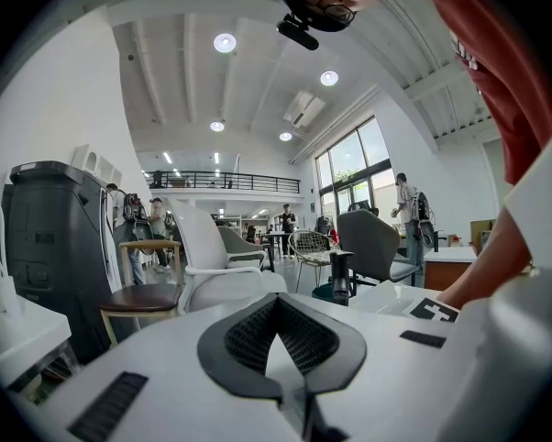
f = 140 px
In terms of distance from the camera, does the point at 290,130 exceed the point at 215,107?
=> yes
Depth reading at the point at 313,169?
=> 20.7 ft
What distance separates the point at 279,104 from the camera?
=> 15.3 ft
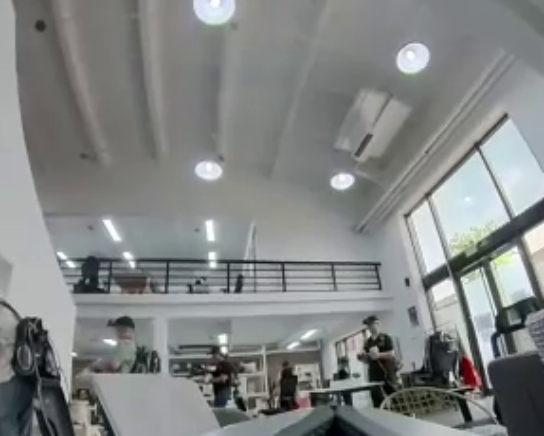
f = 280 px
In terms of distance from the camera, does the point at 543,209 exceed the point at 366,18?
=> no
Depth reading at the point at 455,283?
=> 15.1 ft
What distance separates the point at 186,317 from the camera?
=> 17.7 ft
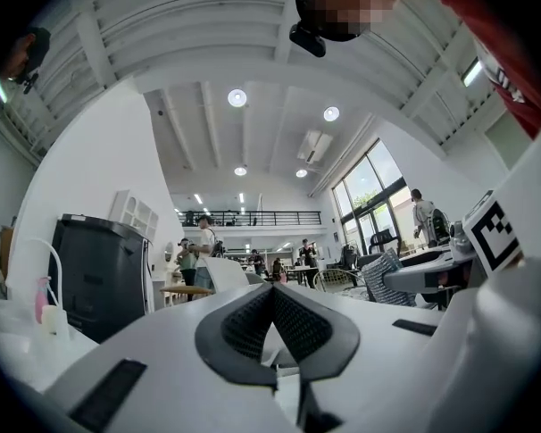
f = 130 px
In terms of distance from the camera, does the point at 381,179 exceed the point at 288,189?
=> no
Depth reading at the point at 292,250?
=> 24.7 ft
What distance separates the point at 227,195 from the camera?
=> 22.6 ft
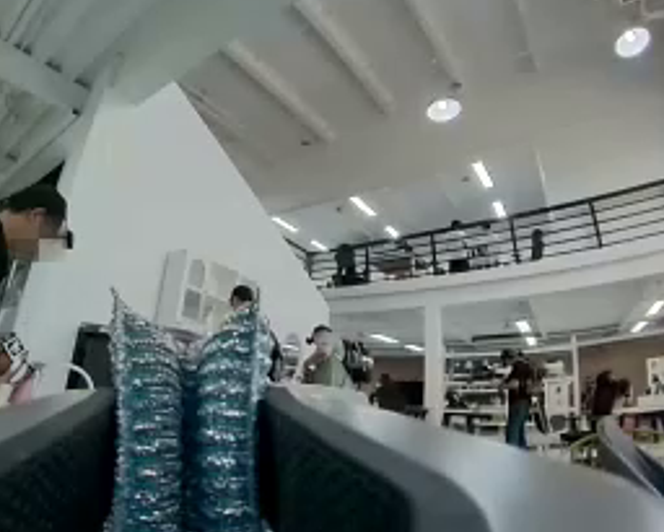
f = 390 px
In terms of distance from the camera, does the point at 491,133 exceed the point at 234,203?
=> yes
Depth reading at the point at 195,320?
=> 10.2 ft
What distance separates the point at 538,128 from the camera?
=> 20.6 ft
